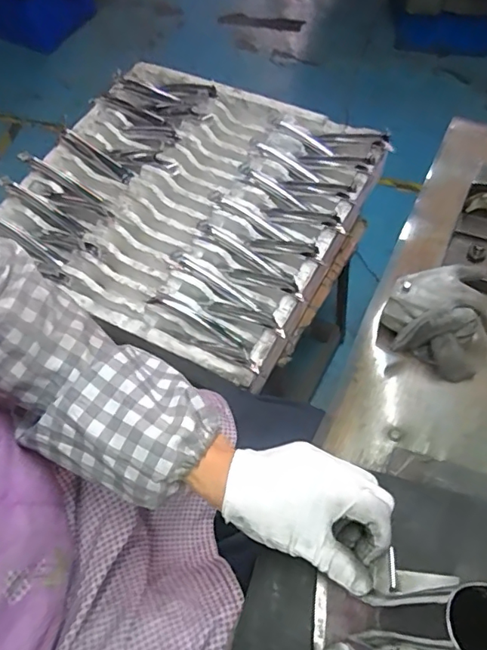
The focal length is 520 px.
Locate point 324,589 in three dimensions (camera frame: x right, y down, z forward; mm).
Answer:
(56, 185, 357)

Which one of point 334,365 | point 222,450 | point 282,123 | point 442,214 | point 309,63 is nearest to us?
point 222,450

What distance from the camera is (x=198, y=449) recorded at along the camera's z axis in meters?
0.368

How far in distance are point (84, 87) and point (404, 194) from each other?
1.441m

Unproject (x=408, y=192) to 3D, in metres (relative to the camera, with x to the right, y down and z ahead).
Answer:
(0.542, -0.434, 1.709)

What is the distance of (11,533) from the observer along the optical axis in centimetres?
37.3

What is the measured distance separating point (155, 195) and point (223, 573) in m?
0.666

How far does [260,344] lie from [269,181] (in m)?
0.322

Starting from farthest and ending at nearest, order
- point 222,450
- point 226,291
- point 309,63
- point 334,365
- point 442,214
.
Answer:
point 309,63 → point 334,365 → point 226,291 → point 442,214 → point 222,450

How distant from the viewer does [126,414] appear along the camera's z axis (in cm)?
36.4

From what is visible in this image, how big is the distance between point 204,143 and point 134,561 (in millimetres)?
774

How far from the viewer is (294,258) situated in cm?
84.0

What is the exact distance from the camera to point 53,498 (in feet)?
1.373

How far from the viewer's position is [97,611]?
0.424 m

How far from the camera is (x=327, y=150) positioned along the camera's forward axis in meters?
0.963

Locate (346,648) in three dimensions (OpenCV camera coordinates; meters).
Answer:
(0.066, 0.207, 0.327)

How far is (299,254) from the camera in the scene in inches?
32.98

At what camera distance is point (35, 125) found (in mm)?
1981

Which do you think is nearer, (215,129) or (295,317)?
(295,317)

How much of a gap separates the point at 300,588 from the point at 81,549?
190 millimetres

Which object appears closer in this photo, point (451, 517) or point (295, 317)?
point (451, 517)

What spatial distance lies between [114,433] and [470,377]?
0.304m

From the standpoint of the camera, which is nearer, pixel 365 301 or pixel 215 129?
pixel 215 129
